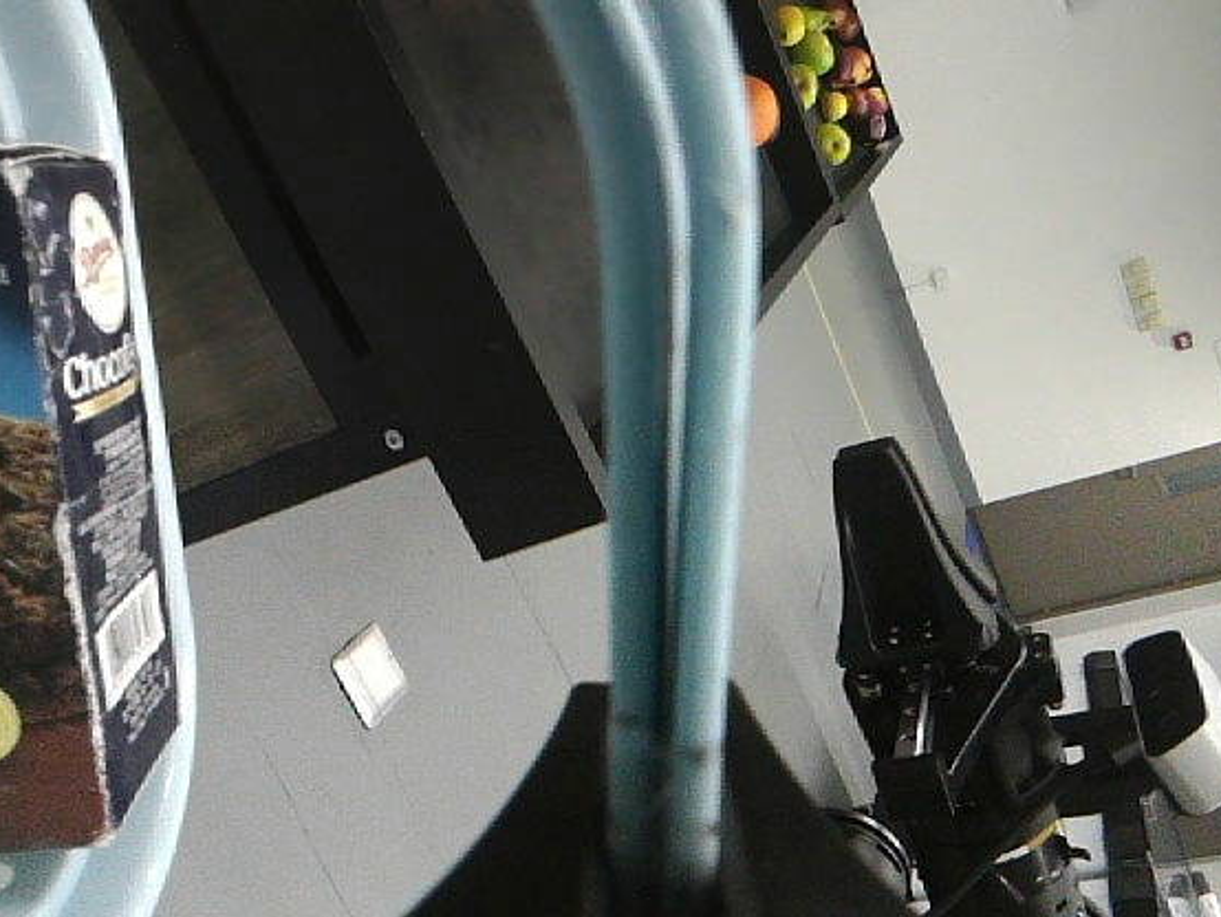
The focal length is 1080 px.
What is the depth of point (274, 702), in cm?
133.1
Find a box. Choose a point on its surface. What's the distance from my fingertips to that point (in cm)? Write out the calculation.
Where the fingertips would meet: pixel (661, 751), depth ≈ 12.0 cm
Box: pixel (76, 618), depth ≈ 18.8 cm
Ahead = object depth − fingertip depth = 18.8 − 12.0 = 6.8 cm
Right of the fingertips ≈ -10.0 cm
Down from the fingertips ≈ -0.6 cm
Distance = √(ahead² + right² + down²) = √(6.8² + (-10.0)² + (-0.6)²) = 12.1 cm
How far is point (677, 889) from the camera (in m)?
0.09
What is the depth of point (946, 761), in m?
0.37
